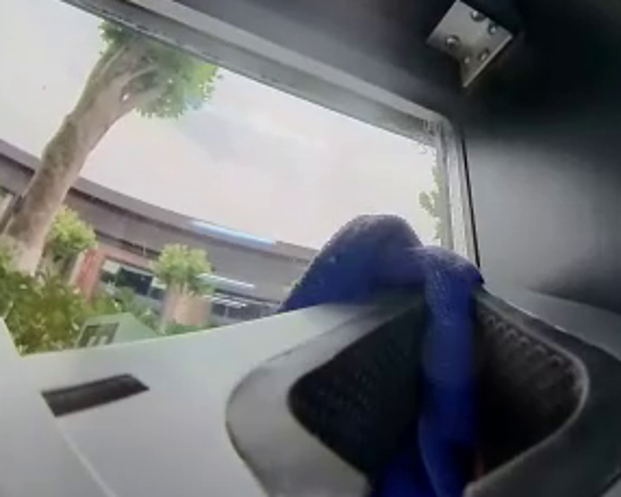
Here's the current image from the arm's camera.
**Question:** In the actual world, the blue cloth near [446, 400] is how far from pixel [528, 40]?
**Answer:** Best guess: 162 millimeters.

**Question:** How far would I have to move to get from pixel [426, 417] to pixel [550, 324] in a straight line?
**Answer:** 56 millimeters

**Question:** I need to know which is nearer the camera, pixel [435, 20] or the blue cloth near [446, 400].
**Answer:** Going with the blue cloth near [446, 400].

